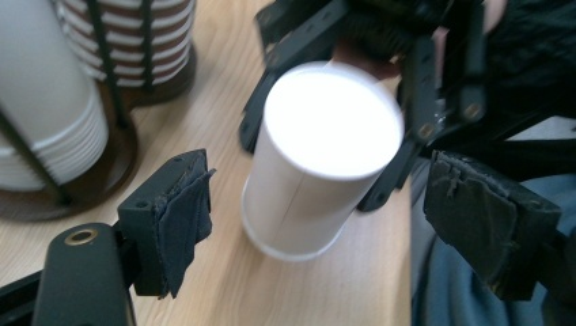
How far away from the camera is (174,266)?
2.87 inches

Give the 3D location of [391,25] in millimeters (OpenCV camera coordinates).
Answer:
(51, -67, 142)

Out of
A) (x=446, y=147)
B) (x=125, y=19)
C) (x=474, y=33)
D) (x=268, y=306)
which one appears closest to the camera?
(x=474, y=33)

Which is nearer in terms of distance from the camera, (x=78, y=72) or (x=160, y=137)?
(x=78, y=72)

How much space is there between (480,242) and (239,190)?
7.10 inches

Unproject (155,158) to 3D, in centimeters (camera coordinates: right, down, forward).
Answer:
(-9.9, -0.3, 22.2)

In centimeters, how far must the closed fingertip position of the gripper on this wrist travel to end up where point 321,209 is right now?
1.7

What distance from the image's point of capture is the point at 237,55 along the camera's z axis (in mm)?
302

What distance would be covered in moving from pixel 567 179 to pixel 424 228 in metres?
0.121

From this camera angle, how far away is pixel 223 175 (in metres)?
0.234

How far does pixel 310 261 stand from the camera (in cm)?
22.6

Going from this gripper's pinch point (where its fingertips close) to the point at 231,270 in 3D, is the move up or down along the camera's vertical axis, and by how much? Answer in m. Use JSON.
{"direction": "down", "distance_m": 0.069}

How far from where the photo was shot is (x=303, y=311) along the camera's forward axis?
0.679 feet

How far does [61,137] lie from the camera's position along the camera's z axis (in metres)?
0.153

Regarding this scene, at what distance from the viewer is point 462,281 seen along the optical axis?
0.215 metres

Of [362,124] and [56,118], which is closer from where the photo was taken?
[362,124]

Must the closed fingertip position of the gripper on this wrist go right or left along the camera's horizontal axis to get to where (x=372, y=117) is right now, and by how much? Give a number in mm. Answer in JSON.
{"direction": "right", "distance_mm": 24}

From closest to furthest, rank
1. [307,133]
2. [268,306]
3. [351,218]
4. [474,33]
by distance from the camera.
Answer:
[307,133], [474,33], [268,306], [351,218]

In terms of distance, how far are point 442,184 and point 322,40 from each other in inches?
3.55

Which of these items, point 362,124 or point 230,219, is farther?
point 230,219

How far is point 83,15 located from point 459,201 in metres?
0.223

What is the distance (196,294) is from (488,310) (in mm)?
199

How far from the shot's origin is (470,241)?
79 mm

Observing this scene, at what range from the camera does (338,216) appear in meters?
0.132

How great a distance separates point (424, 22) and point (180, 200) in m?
0.134

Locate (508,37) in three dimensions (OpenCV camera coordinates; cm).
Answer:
(18.4, -10.3, 24.1)

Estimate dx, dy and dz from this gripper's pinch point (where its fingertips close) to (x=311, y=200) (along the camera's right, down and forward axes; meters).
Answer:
(-0.001, 0.008, 0.004)
